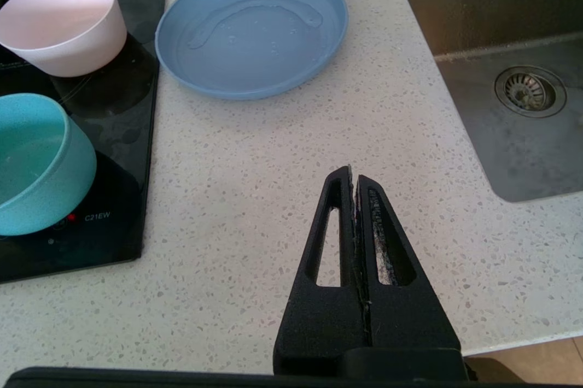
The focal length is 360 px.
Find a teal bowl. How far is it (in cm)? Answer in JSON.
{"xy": [29, 149], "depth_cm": 33.3}
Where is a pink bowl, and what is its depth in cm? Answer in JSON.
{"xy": [63, 30], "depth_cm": 39.9}
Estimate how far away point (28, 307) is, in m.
0.28
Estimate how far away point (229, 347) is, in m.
0.26
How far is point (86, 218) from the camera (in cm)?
31.1
